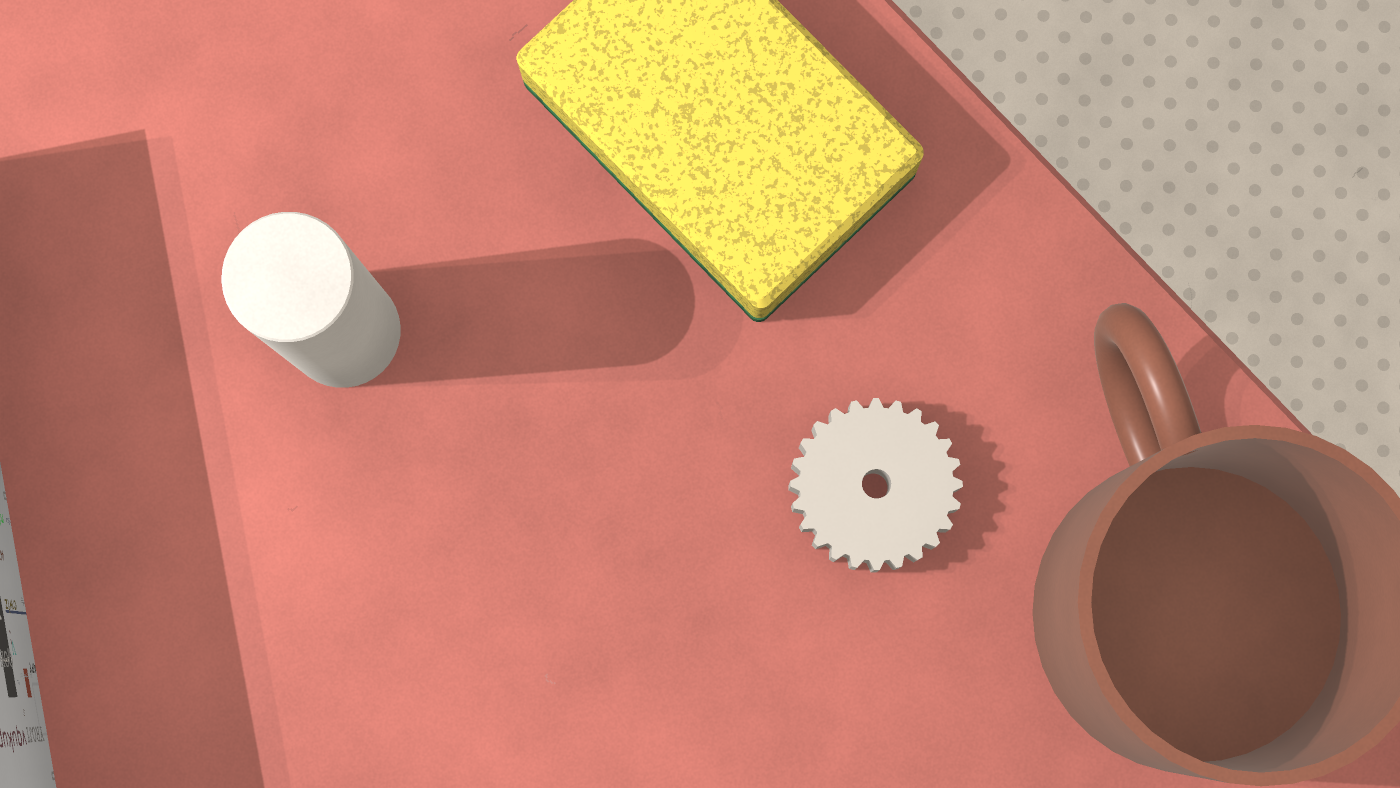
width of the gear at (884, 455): 4 cm
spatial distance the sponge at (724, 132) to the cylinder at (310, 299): 12 cm
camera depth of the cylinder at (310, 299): 55 cm
